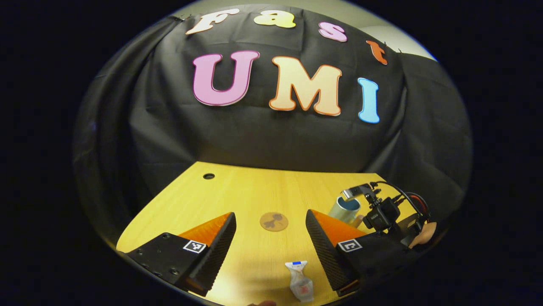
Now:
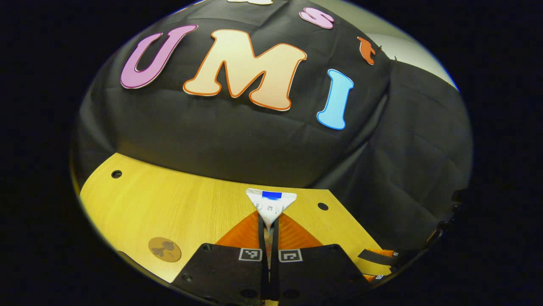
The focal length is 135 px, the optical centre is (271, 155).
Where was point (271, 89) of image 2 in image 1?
[326, 101]
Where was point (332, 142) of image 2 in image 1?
[373, 133]
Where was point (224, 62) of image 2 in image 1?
[292, 85]
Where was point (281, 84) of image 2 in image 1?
[331, 97]
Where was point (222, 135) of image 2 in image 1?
[300, 137]
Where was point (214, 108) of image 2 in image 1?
[292, 118]
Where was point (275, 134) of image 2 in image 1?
[335, 133]
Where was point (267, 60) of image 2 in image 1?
[318, 80]
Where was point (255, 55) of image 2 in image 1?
[310, 77]
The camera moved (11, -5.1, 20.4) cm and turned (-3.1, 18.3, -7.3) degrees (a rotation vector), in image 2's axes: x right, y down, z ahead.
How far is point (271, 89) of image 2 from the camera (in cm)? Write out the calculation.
In image 1: (326, 101)
Lens distortion: too large to triangulate
Estimated depth ≈ 38.9 cm
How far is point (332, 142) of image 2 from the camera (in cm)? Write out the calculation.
In image 1: (373, 133)
Lens distortion: too large to triangulate
Estimated depth ≈ 55.5 cm
